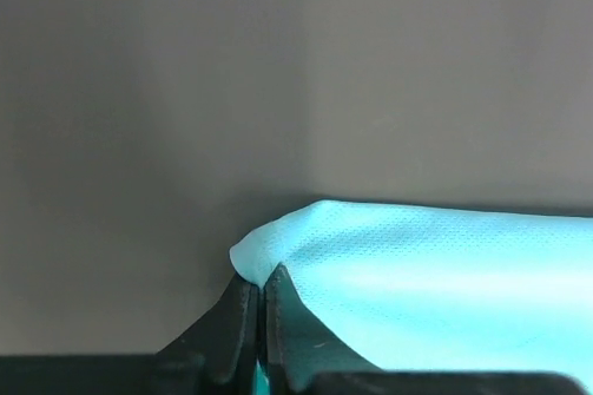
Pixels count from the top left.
**Side offset from my fingertips to the teal cloth at (441, 275)? Report lengths in mm. Reply in plain English.**
The arm's lateral step to align the jaws with the teal cloth at (441, 275) is 57 mm right.

**Camera-to-teal cloth at (441, 275) range? Report lengths in mm. Reply in plain English.**
The teal cloth at (441, 275) lies at roughly 147 mm from the camera.

